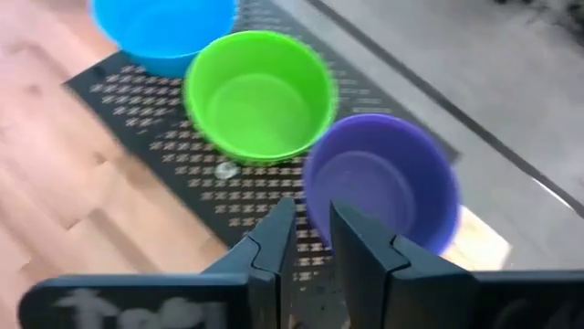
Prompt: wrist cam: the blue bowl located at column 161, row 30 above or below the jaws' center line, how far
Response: 76 millimeters up

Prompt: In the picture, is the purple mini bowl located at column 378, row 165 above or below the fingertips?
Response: above

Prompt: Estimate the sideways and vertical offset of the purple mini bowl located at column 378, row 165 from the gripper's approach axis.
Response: 69 millimeters right / 41 millimeters down

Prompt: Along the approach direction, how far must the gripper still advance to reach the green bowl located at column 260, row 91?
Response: 198 millimeters

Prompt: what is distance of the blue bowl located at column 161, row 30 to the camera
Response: 298 millimeters

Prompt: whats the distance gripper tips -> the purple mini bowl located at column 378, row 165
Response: 175 millimeters

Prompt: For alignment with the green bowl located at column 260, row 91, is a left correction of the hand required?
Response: yes

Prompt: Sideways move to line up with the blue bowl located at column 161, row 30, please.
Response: 141 millimeters left

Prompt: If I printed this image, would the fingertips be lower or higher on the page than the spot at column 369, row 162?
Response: lower

